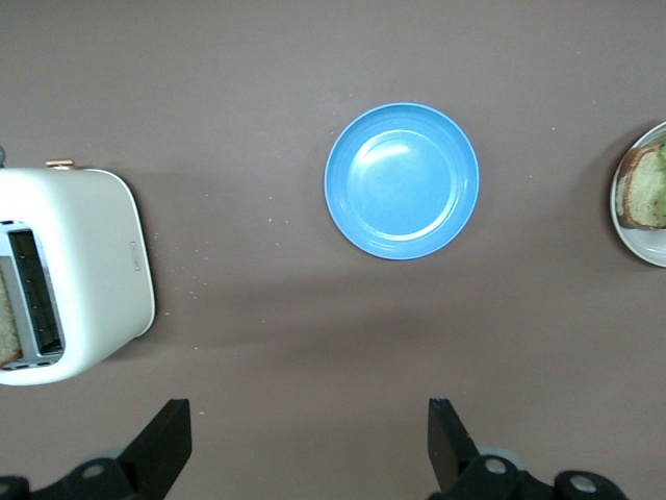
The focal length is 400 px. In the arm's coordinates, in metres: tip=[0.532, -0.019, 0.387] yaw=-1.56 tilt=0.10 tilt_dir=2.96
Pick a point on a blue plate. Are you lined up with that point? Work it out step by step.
Blue plate: at (401, 177)
Going straight down, the gripper lands at: (334, 245)
Offset right in the picture ≈ 0.089 m
Offset up in the picture ≈ 0.089 m
Picture right, in the arm's axes = (cos(yaw), sin(yaw)) = (cos(-1.56), sin(-1.56)) = (0.011, -1.000)
Picture up, in the arm's axes = (-sin(yaw), cos(yaw)) = (1.000, 0.011)
Move = offset right × picture right + offset up × picture up = 0.089 × (0.011, -1.000) + 0.089 × (1.000, 0.011) = (0.090, -0.088) m
Goal = tip + move = (0.532, -0.019) + (0.090, -0.088) = (0.622, -0.107) m
Distance to move = √(0.090² + (-0.088)²) = 0.126 m
Lined up (within 0.02 m)? 0.126 ≥ 0.02, so no
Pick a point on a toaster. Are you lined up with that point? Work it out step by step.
Toaster: at (77, 297)
Going straight down, the gripper lands at: (334, 245)
Offset right in the picture ≈ -0.255 m
Offset up in the picture ≈ -0.020 m
Picture right, in the arm's axes = (cos(yaw), sin(yaw)) = (cos(-1.56), sin(-1.56)) = (0.011, -1.000)
Picture up, in the arm's axes = (-sin(yaw), cos(yaw)) = (1.000, 0.011)
Move = offset right × picture right + offset up × picture up = -0.255 × (0.011, -1.000) + (-0.020) × (1.000, 0.011) = (-0.023, 0.255) m
Goal = tip + move = (0.532, -0.019) + (-0.023, 0.255) = (0.509, 0.236) m
Distance to move = √((-0.023)² + 0.255²) = 0.256 m
Lined up (within 0.02 m)? 0.256 ≥ 0.02, so no
